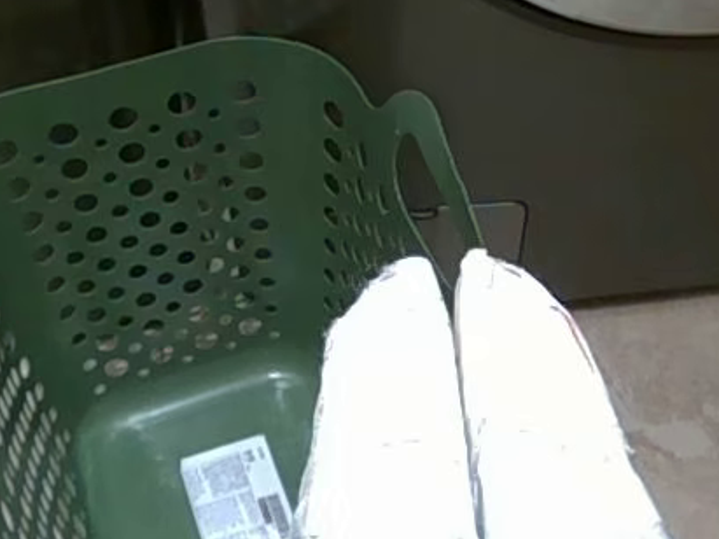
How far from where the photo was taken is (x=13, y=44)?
72.5 cm

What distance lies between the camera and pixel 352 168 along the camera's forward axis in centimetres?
72.1

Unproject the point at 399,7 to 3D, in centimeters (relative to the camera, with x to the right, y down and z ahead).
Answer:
(2.3, -16.2, 71.4)

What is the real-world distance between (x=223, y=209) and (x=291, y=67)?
0.130 metres

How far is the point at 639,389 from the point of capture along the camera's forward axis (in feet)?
3.022

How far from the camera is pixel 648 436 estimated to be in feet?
2.924

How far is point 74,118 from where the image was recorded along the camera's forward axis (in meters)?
0.718

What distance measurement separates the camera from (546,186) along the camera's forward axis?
33.43 inches

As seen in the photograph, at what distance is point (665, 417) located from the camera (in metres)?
0.903

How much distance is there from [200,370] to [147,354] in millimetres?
47

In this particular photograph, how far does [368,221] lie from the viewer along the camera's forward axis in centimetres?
70.3

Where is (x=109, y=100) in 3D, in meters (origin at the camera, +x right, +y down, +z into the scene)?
(-0.160, -0.106, 0.718)

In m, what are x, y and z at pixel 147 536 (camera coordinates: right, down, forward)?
(-0.162, 0.200, 0.838)

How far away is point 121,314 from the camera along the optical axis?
2.784ft
